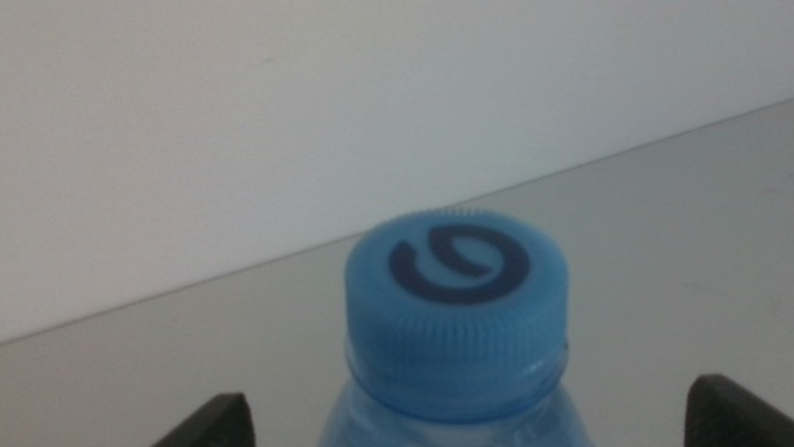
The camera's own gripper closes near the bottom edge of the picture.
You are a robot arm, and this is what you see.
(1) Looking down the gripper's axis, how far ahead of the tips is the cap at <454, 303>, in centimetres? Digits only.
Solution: 21.2
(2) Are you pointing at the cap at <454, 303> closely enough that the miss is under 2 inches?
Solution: no
